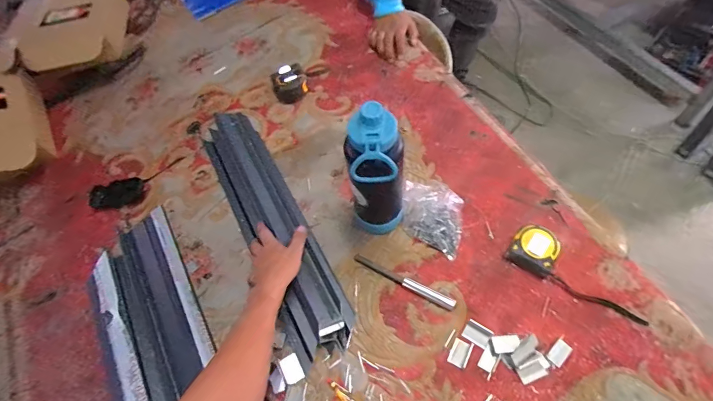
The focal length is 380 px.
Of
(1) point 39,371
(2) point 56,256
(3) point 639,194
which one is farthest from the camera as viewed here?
(3) point 639,194

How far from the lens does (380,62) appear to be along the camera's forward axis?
3.092ft

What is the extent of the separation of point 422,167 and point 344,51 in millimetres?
389

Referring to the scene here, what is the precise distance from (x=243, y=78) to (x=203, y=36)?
0.939ft

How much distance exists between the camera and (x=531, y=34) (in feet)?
6.699

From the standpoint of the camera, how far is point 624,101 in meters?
1.773

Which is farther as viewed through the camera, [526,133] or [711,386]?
[526,133]

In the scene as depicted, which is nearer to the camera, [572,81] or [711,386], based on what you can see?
[711,386]

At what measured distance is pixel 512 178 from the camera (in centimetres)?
75.4

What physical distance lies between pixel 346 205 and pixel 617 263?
0.500 m

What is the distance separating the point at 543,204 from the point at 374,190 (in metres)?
0.333

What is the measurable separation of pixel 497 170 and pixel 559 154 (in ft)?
4.152

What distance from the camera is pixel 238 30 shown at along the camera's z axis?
1.248 metres

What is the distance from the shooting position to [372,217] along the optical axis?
26.85 inches

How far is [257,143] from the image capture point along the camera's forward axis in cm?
81.6

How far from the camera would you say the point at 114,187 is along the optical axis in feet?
2.711

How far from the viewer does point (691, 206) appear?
5.017 ft

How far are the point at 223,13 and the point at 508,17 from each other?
5.285 ft

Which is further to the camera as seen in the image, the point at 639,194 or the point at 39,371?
the point at 639,194

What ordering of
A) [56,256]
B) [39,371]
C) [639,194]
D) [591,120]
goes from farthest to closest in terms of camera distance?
1. [591,120]
2. [639,194]
3. [56,256]
4. [39,371]

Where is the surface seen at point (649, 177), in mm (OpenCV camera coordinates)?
(1257, -97, 1628)

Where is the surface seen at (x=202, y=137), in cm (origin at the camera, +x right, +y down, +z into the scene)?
(-35.8, -14.5, 87.9)

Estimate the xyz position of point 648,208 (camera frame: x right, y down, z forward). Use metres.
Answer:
(1.244, 0.032, 1.614)
